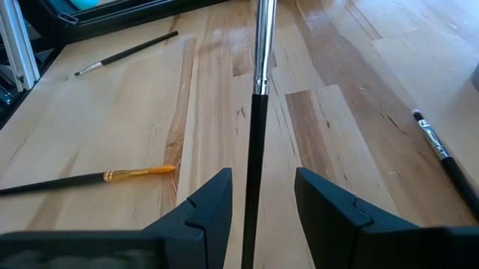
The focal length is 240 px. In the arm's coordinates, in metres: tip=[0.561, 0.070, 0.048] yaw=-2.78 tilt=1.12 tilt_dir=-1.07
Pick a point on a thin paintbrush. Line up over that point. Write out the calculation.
Thin paintbrush: pixel (112, 175)
Where the gripper would land: (267, 175)
Offset right in the image: about -0.125 m
Offset up in the image: about 0.041 m
Image right, in the arm's axes = (cos(yaw), sin(yaw)) = (cos(-2.78), sin(-2.78)) = (-0.935, -0.354)
Image up, in the arm's axes = (-sin(yaw), cos(yaw)) = (0.354, -0.935)
Move = offset right * image right + offset up * image up = -0.125 * (-0.935, -0.354) + 0.041 * (0.354, -0.935) = (0.131, 0.006) m
Goal = tip + move = (0.561, 0.070) + (0.131, 0.006) = (0.692, 0.076) m
Length of the move = sqrt(0.131^2 + 0.006^2) = 0.131 m
Lined up before moving (within 0.02 m)? 0.131 >= 0.02, so no
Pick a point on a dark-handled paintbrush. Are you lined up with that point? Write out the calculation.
Dark-handled paintbrush: pixel (112, 59)
Where the gripper would land: (267, 175)
Offset right in the image: about -0.193 m
Offset up in the image: about 0.219 m
Image right, in the arm's axes = (cos(yaw), sin(yaw)) = (cos(-2.78), sin(-2.78)) = (-0.935, -0.354)
Image up, in the arm's axes = (-sin(yaw), cos(yaw)) = (0.354, -0.935)
Move = offset right * image right + offset up * image up = -0.193 * (-0.935, -0.354) + 0.219 * (0.354, -0.935) = (0.258, -0.136) m
Goal = tip + move = (0.561, 0.070) + (0.258, -0.136) = (0.819, -0.066) m
Length of the move = sqrt(0.258^2 + (-0.136)^2) = 0.292 m
Lined up (within 0.02 m)? 0.292 >= 0.02, so no
